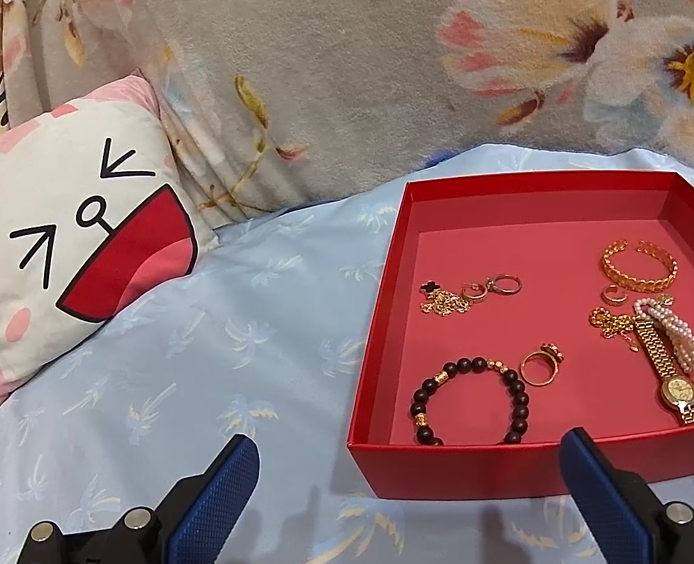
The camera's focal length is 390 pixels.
(1) Need depth of the pale blue bedspread @ (151, 393) from the camera.
[A] 12.5 cm [B] 26.4 cm
Solution: B
(2) Need depth of the red tray @ (534, 469) from the camera.
[A] 11.7 cm [B] 18.4 cm
Solution: A
(3) Need depth of the surface at (400, 369) from the camera.
[A] 10.2 cm [B] 21.8 cm [C] 2.2 cm [D] 4.7 cm
Solution: B
(4) Need depth of the surface at (179, 99) from the camera.
[A] 97.0 cm [B] 203.0 cm [C] 46.4 cm
Solution: C
(5) Need depth of the surface at (662, 346) from the camera.
[A] 37.7 cm [B] 16.8 cm [C] 25.2 cm [D] 11.2 cm
Solution: B
(6) Need depth of the surface at (554, 390) from the camera.
[A] 11.8 cm [B] 17.6 cm [C] 26.2 cm [D] 7.9 cm
Solution: B
(7) Compare the surface at (232, 425) with the surface at (391, 525): which one is closer to the camera?
[A] the surface at (391, 525) [B] the surface at (232, 425)
Solution: A
(8) Estimate depth: the surface at (461, 385).
[A] 2.0 cm [B] 19.6 cm [C] 9.2 cm [D] 4.3 cm
Solution: B
